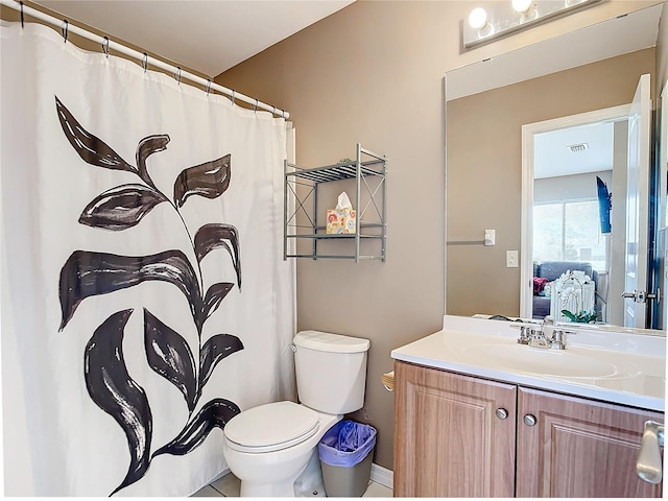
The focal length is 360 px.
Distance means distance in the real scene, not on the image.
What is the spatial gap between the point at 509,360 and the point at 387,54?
4.93 ft

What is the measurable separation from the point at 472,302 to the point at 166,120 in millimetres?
1597

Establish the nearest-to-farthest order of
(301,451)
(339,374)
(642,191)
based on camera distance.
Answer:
(642,191)
(301,451)
(339,374)

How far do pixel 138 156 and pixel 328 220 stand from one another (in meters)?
0.90

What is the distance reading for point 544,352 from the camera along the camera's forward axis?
1.32 metres

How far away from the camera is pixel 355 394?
1803mm

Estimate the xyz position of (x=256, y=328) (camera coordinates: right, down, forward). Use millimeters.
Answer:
(-434, 434, 2004)

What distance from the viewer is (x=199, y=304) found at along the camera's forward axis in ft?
5.80

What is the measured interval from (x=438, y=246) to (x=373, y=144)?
629 mm

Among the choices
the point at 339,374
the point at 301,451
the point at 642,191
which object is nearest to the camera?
the point at 642,191

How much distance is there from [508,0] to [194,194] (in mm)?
1602

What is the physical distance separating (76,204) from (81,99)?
405mm

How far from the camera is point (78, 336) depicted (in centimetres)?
137

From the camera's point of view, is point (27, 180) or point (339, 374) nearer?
point (27, 180)

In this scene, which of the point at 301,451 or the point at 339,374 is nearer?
the point at 301,451

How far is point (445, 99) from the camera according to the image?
5.30 feet

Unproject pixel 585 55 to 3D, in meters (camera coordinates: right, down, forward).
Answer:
(0.93, -0.72, 1.33)

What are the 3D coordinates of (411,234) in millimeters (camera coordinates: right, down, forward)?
(374, -78, 1729)

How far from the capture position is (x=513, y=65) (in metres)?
1.47

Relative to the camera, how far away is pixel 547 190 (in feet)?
4.66

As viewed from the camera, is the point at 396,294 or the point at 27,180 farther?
the point at 396,294

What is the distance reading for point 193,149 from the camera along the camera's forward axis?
175 centimetres

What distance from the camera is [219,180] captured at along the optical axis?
6.10 ft
